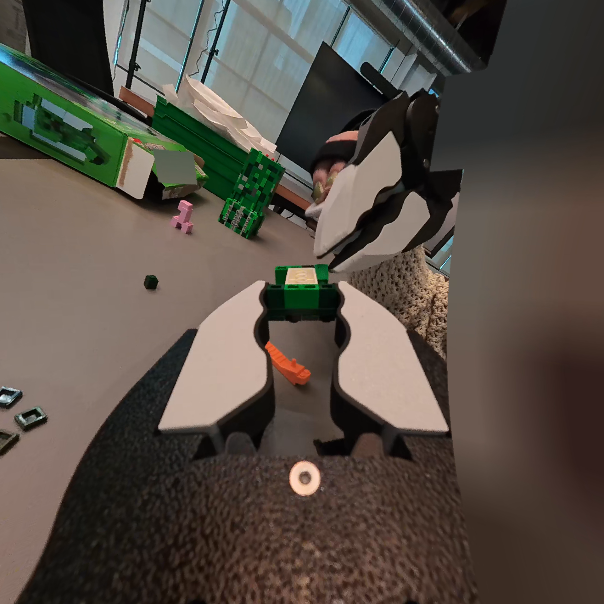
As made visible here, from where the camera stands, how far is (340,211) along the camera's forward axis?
144 mm

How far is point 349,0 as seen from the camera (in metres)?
3.013

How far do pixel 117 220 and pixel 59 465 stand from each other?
0.272 metres

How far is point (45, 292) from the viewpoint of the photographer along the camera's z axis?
16.8cm

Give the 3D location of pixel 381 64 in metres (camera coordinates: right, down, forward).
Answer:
(1.086, -3.233, 3.452)

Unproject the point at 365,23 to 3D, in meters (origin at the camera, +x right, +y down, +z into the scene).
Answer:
(0.806, -3.526, 3.207)

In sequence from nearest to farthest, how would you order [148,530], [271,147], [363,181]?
[148,530] → [363,181] → [271,147]

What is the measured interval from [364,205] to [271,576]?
154 millimetres

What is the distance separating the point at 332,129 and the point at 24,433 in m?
3.104

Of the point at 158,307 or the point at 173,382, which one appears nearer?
the point at 173,382

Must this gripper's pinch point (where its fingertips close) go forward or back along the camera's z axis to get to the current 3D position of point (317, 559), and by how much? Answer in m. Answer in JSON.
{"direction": "back", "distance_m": 0.104}

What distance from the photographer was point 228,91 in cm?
341.6

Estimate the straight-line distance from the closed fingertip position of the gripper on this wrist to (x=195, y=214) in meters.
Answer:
0.395

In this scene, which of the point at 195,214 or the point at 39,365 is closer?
the point at 39,365

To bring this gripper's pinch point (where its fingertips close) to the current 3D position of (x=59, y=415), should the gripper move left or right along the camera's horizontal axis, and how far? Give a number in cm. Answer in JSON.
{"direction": "left", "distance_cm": 11.4}

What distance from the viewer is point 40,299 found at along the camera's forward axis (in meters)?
0.163

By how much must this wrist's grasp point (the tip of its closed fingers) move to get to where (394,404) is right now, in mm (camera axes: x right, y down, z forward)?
(25, 36, -76)

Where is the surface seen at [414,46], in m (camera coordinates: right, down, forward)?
(1.434, -3.246, 3.222)

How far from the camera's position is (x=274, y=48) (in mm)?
3263

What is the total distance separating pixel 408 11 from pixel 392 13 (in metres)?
0.171

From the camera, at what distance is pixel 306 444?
0.587 ft

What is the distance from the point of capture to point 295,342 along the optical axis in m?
0.283

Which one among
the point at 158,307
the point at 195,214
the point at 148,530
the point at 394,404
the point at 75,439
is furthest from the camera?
the point at 195,214

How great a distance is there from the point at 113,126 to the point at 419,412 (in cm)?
45.0

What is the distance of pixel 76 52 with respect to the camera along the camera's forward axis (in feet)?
3.261

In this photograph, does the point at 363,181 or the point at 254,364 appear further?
the point at 363,181

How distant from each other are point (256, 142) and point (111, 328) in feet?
1.929
